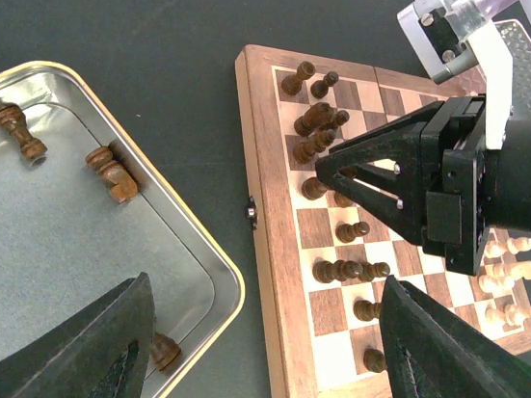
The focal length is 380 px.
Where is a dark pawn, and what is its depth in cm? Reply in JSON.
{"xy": [291, 84], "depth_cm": 31.4}
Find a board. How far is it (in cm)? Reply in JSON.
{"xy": [317, 342], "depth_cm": 26.2}
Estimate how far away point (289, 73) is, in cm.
33.1
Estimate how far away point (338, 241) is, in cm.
29.7
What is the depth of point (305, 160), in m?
0.30
